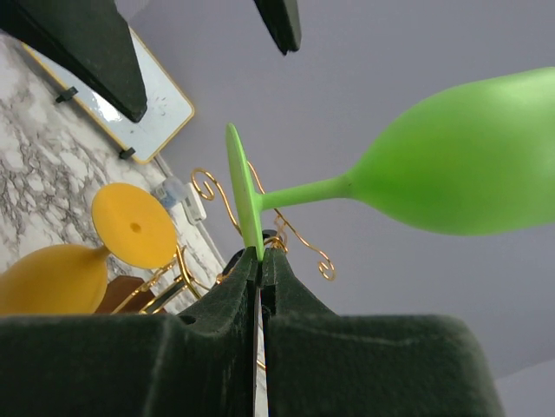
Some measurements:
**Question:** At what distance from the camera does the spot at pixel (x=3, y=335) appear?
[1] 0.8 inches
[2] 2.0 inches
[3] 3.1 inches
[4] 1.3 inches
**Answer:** 4

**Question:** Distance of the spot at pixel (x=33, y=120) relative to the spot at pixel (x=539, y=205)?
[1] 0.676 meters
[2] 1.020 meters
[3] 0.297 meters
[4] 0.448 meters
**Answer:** 1

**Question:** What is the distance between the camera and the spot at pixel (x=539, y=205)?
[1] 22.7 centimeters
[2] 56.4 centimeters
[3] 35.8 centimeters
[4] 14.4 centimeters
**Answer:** 4

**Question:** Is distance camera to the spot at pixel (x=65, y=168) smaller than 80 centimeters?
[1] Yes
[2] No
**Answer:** 1

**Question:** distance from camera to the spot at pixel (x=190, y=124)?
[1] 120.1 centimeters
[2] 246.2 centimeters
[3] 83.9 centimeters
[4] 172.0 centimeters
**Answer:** 3

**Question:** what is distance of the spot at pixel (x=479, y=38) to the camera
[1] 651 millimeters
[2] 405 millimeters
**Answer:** 1

